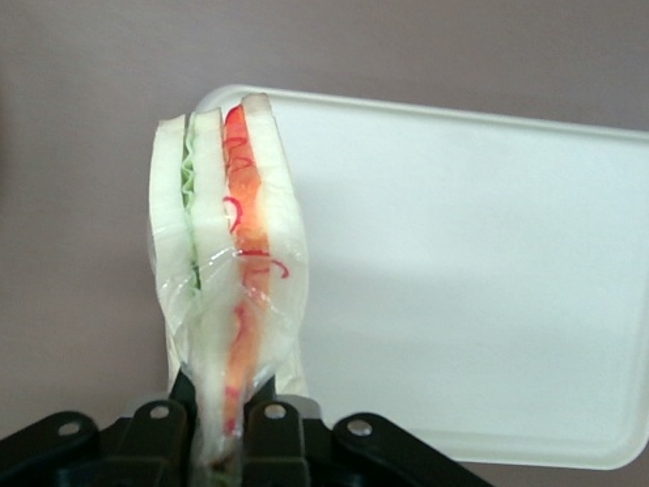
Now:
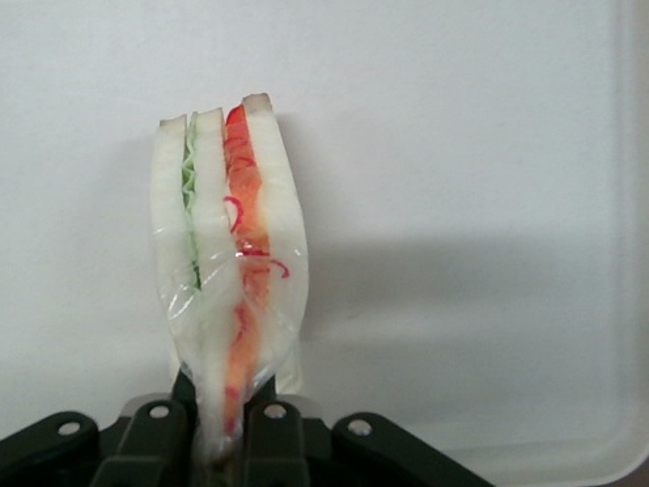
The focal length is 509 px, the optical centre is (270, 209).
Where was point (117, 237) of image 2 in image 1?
[349, 271]
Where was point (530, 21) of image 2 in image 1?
[619, 186]
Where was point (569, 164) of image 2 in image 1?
[624, 274]
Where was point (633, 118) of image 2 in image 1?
out of view
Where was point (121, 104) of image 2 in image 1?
[370, 189]
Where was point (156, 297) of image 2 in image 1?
[364, 312]
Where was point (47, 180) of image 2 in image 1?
[314, 227]
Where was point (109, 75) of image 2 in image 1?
[367, 170]
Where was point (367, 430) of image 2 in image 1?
on the gripper
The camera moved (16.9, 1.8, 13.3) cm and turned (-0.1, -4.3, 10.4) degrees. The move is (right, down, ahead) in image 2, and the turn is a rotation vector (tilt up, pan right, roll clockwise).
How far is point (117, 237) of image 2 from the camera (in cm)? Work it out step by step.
Same point in image 1: (349, 271)
Lens distortion: small
Without the rotation = (349, 271) rotated by (0.1, 4.3, -10.4) degrees = (398, 252)
Parallax in x = 398 - 117 = 281 px
Pixels from centre = 398 - 270 = 128 px
Depth = (focal length · move right - pixels from centre · move ahead) / parallax = (509 · 16.9 - 128 · 13.3) / 281 = (8602.1 - 1702.4) / 281 = 6899.7 / 281 = 24.6 cm
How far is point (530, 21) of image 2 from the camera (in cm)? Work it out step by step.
Same point in image 1: (619, 186)
Lens distortion: small
Without the rotation = (619, 186) rotated by (0.1, 4.3, -10.4) degrees = (667, 114)
Parallax in x = 667 - 530 = 137 px
Pixels from centre = 667 - 270 = 397 px
Depth = (focal length · move right - pixels from centre · move ahead) / parallax = (509 · 16.9 - 397 · 13.3) / 137 = (8602.1 - 5280.1) / 137 = 3322 / 137 = 24.2 cm
